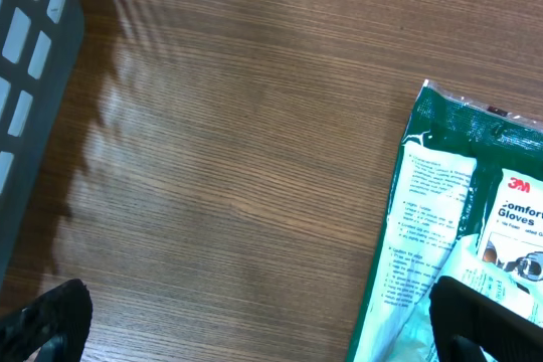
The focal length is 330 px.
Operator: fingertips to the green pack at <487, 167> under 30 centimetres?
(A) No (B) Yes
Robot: (B) Yes
